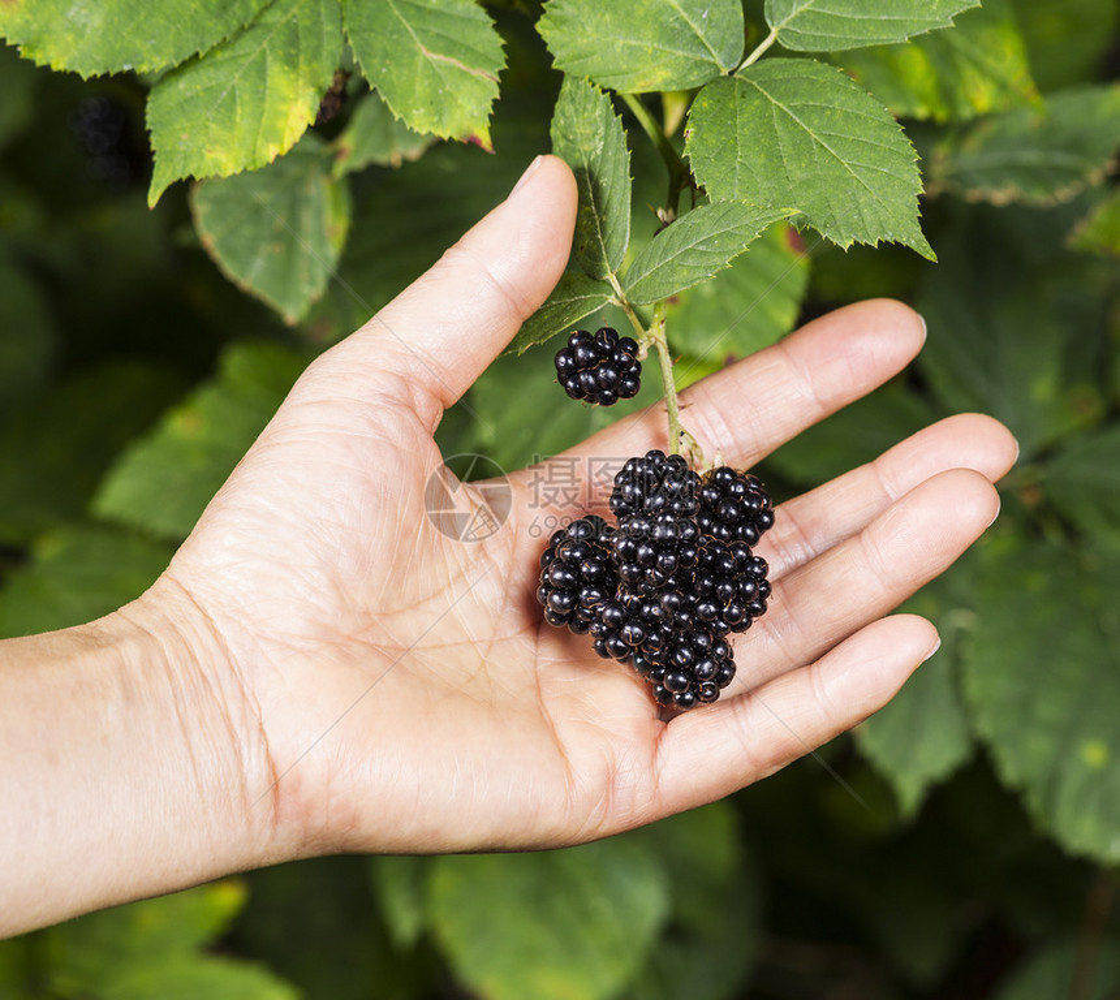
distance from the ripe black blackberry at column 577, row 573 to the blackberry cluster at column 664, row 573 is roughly 22 millimetres
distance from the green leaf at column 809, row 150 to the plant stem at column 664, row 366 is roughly 51 millimetres
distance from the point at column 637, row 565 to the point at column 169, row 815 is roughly 108 millimetres
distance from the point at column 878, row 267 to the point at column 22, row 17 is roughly 238 millimetres
